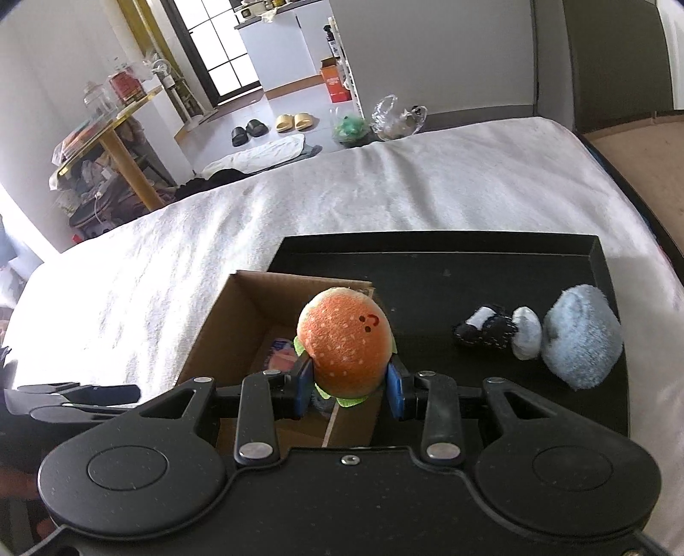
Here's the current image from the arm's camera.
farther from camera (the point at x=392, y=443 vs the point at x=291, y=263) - The point at x=291, y=263.
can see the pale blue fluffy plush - Yes.
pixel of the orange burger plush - x=344, y=338
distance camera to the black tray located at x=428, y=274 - 348 millimeters.
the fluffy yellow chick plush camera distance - Not in this picture.
